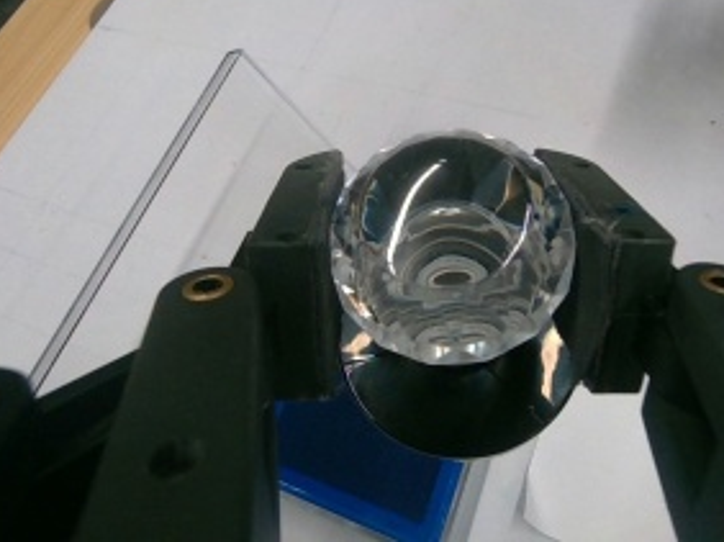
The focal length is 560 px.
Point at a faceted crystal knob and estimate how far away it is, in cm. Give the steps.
Position in the image: (450, 219)
Edges: (453, 134), (453, 363)
Size in pixels = 363 - 134 = 229 px
True size ~ 4.0 cm
Distance = focal length * true size / size in pixels = 560 * 4.0 / 229 = 9.8 cm
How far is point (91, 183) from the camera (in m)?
0.300
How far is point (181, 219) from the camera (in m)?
0.282
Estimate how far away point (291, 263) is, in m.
0.082
